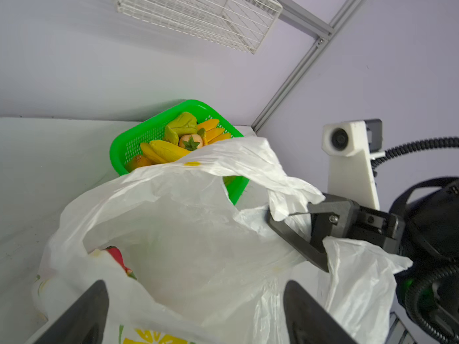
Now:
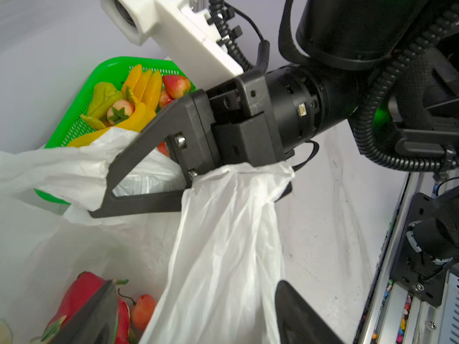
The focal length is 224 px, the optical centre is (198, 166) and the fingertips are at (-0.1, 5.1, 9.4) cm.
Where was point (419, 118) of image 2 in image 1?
[450, 304]
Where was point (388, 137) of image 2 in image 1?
[425, 304]
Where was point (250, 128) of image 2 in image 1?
[389, 242]
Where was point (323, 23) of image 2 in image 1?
[426, 217]
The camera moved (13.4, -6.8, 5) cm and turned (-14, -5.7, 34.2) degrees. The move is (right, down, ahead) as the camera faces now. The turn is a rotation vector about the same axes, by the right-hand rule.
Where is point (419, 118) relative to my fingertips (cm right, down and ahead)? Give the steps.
Same point in image 1: (450, 304)
Lens distortion: small
Without the rotation = (450, 304) rotated by (14, 5.7, -34.2) degrees = (519, 73)
Shift in x = 519 - 419 = 100 px
Pixels from centre = 519 - 198 = 321 px
Depth = (focal length * move right - pixels from centre * move ahead) / shift = (224 * 13.4 - 321 * 5) / 100 = (3001.6 - 1605) / 100 = 1396.6 / 100 = 14.0 cm
Right of the camera: about 13.9 cm
Down from the camera: about -2.8 cm
From the fingertips = (right, down, depth) - fingertips = (13.9, -2.8, 14.0) - (-0.1, 5.1, 9.4) = (14.0, -7.9, 4.6) cm
Would the fingertips close on that exact spot? no
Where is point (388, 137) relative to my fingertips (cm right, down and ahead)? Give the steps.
Same point in image 1: (425, 304)
Lens distortion: small
Without the rotation = (425, 304) rotated by (14, 5.7, -34.2) degrees = (490, 90)
Shift in x = 490 - 388 = 102 px
Pixels from centre = 490 - 198 = 292 px
Depth = (focal length * move right - pixels from centre * move ahead) / shift = (224 * 13.4 - 292 * 5) / 102 = (3001.6 - 1460) / 102 = 1541.6 / 102 = 15.1 cm
Right of the camera: about 12.9 cm
Down from the camera: about -1.8 cm
From the fingertips = (right, down, depth) - fingertips = (12.9, -1.8, 15.1) - (-0.1, 5.1, 9.4) = (13.0, -6.9, 5.7) cm
Would the fingertips close on that exact spot? no
